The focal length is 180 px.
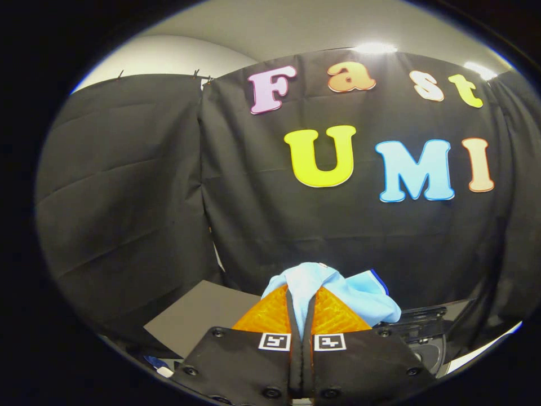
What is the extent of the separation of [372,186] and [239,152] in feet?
2.19

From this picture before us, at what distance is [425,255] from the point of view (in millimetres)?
621

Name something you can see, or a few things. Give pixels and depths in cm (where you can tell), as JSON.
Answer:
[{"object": "pale ceiling", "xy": [256, 28]}, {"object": "flat grey panel", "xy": [196, 318], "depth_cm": 33.8}]

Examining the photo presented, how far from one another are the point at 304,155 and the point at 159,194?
72.4cm

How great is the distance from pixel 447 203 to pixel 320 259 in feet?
2.33

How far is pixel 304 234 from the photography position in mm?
886

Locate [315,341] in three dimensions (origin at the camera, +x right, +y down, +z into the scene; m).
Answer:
(0.016, 0.070, 0.057)

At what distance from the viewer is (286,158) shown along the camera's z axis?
854mm

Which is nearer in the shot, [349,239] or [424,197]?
[424,197]

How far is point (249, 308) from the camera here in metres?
0.38

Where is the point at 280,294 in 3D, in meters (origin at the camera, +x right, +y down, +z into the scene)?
(0.004, 0.074, 0.115)

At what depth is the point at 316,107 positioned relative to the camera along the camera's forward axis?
753 mm

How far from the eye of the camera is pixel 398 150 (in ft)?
2.03

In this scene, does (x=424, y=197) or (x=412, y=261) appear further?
(x=412, y=261)

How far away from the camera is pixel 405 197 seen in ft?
2.11

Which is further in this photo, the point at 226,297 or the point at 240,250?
the point at 240,250

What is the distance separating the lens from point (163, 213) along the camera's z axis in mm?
795

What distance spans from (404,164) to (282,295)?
0.79 metres
